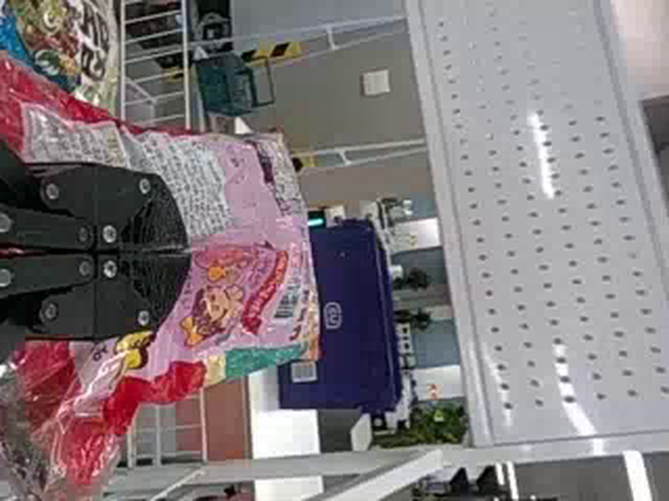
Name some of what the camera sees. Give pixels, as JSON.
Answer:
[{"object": "pink bag", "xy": [237, 188]}]

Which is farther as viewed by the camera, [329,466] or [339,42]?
[339,42]

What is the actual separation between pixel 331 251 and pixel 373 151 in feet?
3.562

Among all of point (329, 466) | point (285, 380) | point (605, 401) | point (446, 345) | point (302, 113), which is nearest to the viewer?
point (605, 401)

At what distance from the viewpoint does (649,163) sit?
1.291 ft

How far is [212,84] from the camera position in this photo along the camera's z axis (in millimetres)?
1834

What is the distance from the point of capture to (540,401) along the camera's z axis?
14.87 inches

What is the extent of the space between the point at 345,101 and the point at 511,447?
7.031 ft

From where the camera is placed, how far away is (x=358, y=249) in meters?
1.291

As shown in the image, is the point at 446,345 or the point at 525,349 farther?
the point at 446,345

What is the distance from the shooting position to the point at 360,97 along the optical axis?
2289 mm

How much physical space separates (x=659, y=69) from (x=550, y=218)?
2.173 metres

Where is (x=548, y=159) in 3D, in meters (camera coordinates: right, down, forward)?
(0.197, -0.084, 0.413)

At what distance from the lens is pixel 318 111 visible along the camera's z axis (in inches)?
91.80

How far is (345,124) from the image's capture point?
2.288 m

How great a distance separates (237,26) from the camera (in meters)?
2.608

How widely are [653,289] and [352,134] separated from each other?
2002 mm

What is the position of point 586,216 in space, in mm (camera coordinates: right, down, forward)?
(223, -31, 395)
